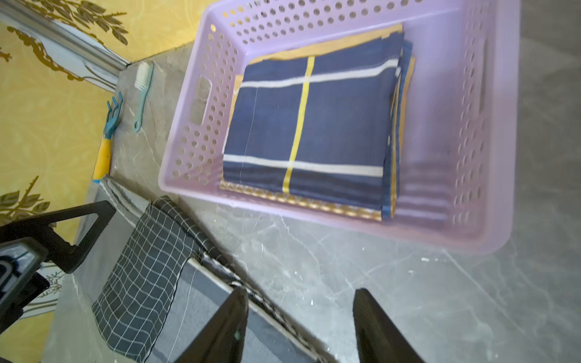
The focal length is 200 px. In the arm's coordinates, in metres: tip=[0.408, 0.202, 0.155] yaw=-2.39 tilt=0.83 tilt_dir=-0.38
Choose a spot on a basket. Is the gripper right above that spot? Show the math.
Basket: at (465, 126)
Where the gripper would land: (352, 266)
Gap right in the image ≈ 0.116 m
Gap up in the image ≈ 0.124 m
Image right, in the arm's axes = (cos(yaw), sin(yaw)) = (cos(-2.39), sin(-2.39)) = (-0.731, -0.683)
Image up, in the arm's axes = (-sin(yaw), cos(yaw)) = (0.683, -0.731)
Move = gap right × image right + gap up × image up = 0.116 × (-0.731, -0.683) + 0.124 × (0.683, -0.731) = (0.000, -0.170) m
Target = tip + move = (0.408, 0.202) + (0.000, -0.170) = (0.408, 0.032) m
Distance to move = √(0.000² + (-0.170)²) = 0.170 m
Lined up (within 0.02 m)? 0.170 ≥ 0.02, so no
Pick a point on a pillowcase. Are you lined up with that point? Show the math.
Pillowcase: at (313, 126)
Where the gripper would land: (352, 266)
Gap right in the image ≈ -0.025 m
Gap up in the image ≈ 0.141 m
Image right, in the arm's axes = (cos(yaw), sin(yaw)) = (cos(-2.39), sin(-2.39)) = (-0.731, -0.683)
Image up, in the arm's axes = (-sin(yaw), cos(yaw)) = (0.683, -0.731)
Move = gap right × image right + gap up × image up = -0.025 × (-0.731, -0.683) + 0.141 × (0.683, -0.731) = (0.115, -0.086) m
Target = tip + move = (0.408, 0.202) + (0.115, -0.086) = (0.523, 0.116) m
Distance to move = √(0.115² + (-0.086)²) = 0.144 m
Lined up (within 0.02 m)? 0.144 ≥ 0.02, so no
